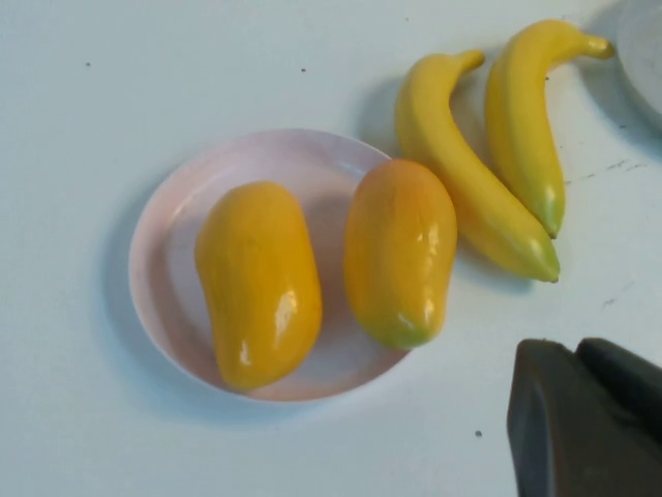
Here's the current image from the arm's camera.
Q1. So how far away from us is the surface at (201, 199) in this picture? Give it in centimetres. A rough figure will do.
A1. Its depth is about 40cm.

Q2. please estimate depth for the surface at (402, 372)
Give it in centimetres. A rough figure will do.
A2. Depth: 35cm.

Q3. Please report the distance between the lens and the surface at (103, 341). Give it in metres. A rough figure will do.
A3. That's 0.36m.

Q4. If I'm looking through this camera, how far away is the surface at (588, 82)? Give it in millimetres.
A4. Approximately 444mm.

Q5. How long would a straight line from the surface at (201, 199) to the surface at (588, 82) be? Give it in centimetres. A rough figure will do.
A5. Just about 28cm.

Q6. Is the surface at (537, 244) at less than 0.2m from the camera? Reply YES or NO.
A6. NO.

